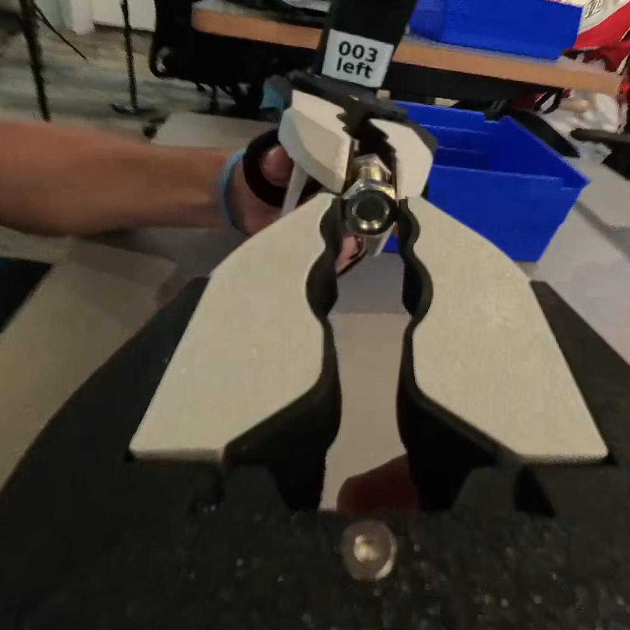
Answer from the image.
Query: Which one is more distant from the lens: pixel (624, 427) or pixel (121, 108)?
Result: pixel (121, 108)
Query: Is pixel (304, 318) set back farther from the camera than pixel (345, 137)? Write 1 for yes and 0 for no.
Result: 0
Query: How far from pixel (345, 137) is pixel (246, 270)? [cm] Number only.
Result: 9.0
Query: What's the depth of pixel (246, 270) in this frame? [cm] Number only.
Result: 9.9
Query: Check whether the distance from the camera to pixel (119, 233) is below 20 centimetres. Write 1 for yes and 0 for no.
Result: 0
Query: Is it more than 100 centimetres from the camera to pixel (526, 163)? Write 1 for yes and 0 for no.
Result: 0
